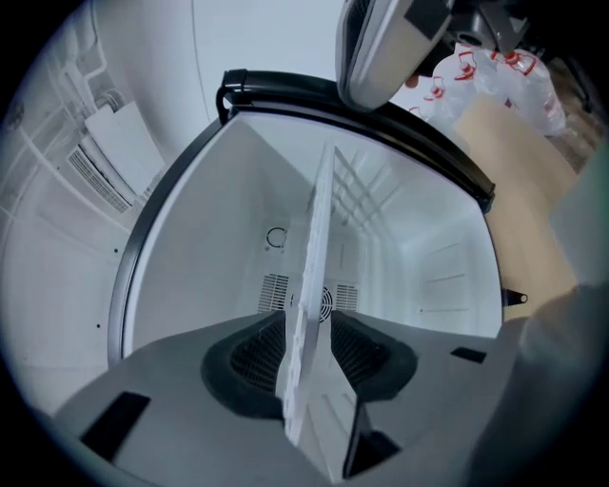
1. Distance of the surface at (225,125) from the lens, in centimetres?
11.8
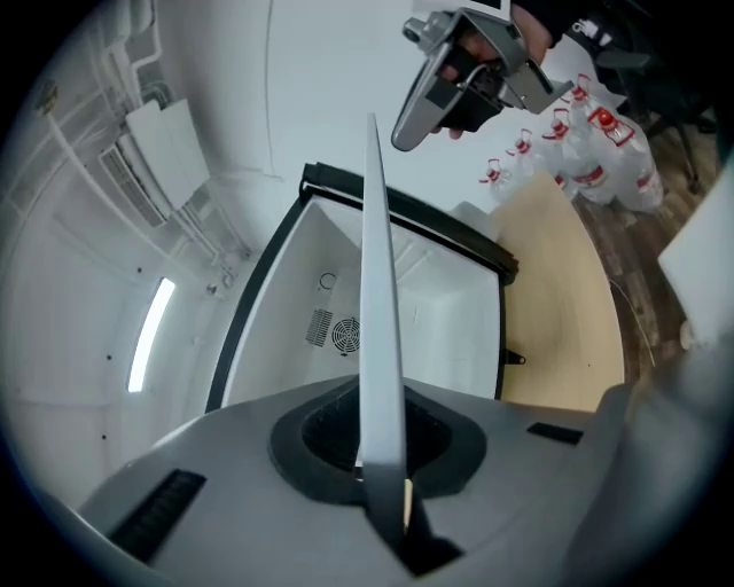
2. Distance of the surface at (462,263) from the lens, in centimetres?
32.9
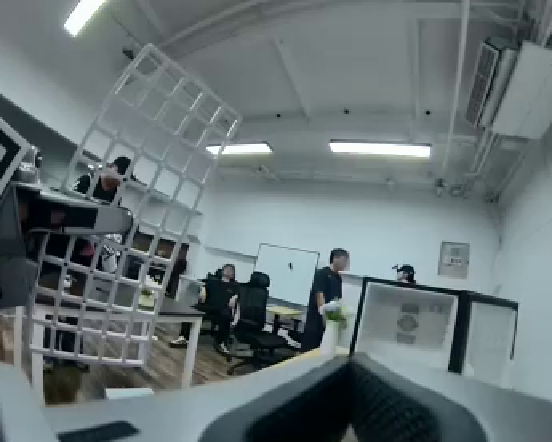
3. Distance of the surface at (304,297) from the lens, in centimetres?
381.2
